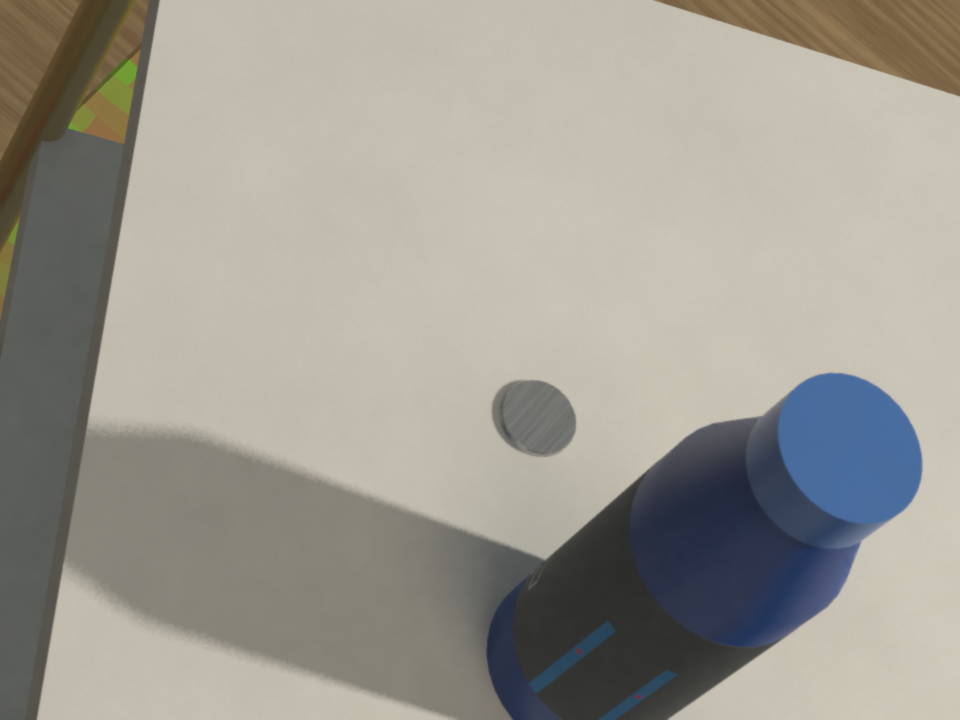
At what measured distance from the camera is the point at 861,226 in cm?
71.0

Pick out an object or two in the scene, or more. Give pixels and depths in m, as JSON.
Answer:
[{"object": "coin", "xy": [537, 418], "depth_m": 0.649}]

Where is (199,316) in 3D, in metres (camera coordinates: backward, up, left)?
(-0.629, 0.010, 0.062)

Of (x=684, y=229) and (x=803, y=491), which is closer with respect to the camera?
(x=803, y=491)

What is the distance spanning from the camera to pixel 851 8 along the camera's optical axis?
212.4 centimetres

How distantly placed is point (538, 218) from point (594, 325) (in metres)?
0.03

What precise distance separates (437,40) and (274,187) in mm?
63

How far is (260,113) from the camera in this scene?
2.155 feet

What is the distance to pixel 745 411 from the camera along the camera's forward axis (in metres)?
0.67

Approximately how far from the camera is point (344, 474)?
62.6 cm

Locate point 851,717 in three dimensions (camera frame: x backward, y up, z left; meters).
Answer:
(-0.650, -0.081, -0.085)

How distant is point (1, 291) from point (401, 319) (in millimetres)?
465

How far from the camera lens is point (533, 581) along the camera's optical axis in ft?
1.99

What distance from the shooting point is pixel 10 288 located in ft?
2.54

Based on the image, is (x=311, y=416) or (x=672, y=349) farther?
(x=672, y=349)

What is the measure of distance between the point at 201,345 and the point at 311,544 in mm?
51

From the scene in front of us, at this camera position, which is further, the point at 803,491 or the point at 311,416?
the point at 311,416

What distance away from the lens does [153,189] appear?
0.64 m
